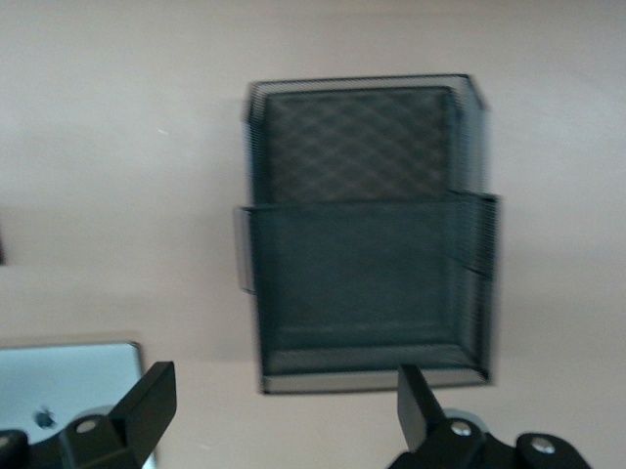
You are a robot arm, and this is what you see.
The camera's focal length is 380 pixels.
how far away is the spot at pixel (610,84) from the camera in this shot
Answer in a sentence.
Along the camera's viewing axis, the spot at pixel (610,84) is 48.7 centimeters out.
Depth estimate for the spot at pixel (16,116), please. Answer in a sentence.
By my estimate, the spot at pixel (16,116) is 50.0 centimeters from the camera.
Give me the depth of the spot at pixel (393,136). Answer in a sentence.
Measured from the camera, the spot at pixel (393,136) is 49.9 centimeters away.
Give me the range from the camera to the grey closed laptop at (68,381). Answer in a sentence.
Seen from the camera, the grey closed laptop at (68,381) lies at a depth of 55.5 centimeters.
Depth reading at the spot at pixel (530,128)? Answer in a sentence.
Relative to the camera, the spot at pixel (530,128) sits at a depth of 49.7 centimeters.
